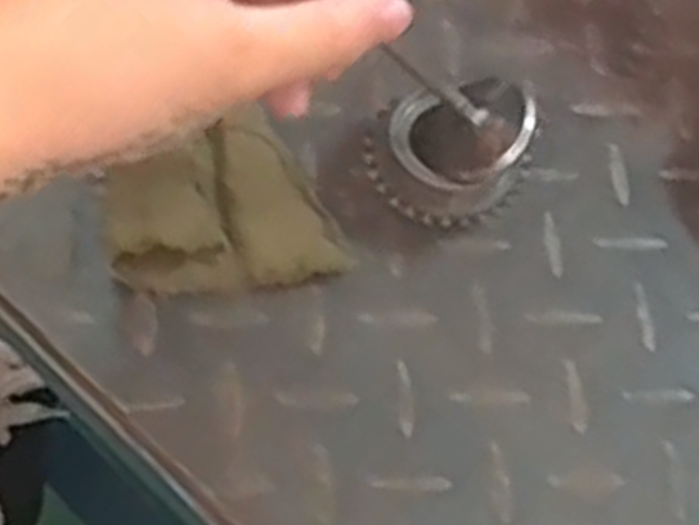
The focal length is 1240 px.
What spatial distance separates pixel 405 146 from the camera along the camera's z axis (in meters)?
0.409

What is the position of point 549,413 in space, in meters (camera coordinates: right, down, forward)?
(0.064, 0.048, 0.398)

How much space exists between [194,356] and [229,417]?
0.023 m

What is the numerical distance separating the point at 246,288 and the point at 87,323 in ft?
0.176

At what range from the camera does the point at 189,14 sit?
1.016ft

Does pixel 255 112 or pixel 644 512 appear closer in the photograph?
pixel 644 512

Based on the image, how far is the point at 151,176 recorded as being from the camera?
0.406 metres

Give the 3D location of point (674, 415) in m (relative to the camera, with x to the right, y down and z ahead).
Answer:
(0.105, 0.049, 0.401)

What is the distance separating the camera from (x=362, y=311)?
1.344 ft

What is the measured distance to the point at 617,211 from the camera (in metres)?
0.429

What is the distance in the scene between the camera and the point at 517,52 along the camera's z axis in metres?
0.458

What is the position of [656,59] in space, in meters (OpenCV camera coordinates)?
(0.115, -0.076, 0.459)

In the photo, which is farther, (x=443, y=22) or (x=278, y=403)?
(x=443, y=22)

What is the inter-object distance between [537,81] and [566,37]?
23 mm

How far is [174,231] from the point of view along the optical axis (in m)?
0.402

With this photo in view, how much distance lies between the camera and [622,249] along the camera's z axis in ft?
1.389

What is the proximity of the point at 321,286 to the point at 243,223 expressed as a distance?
1.36 inches

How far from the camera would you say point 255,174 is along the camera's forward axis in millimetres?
426

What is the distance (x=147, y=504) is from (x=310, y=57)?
753mm

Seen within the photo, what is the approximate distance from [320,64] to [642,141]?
0.160 m

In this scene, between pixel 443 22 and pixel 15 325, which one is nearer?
pixel 15 325
